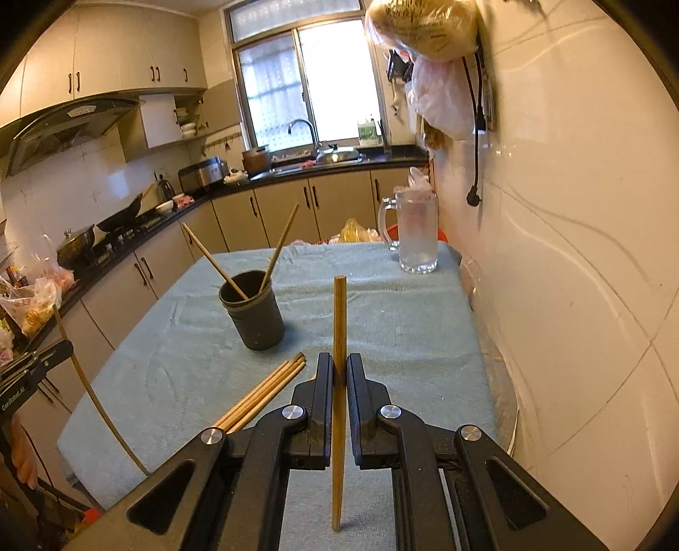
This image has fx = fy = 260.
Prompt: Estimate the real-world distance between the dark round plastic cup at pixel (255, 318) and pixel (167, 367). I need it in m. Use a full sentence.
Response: A straight line from the dark round plastic cup at pixel (255, 318) to pixel (167, 367) would be 0.205 metres long.

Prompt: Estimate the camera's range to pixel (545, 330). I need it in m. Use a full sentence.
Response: Relative to the camera, pixel (545, 330) sits at a depth of 0.304 metres.

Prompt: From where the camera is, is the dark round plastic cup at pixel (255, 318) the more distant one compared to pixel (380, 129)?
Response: No

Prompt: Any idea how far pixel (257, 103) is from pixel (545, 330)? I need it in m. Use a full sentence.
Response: As the crow flies, pixel (257, 103) to pixel (545, 330) is 2.389 metres.

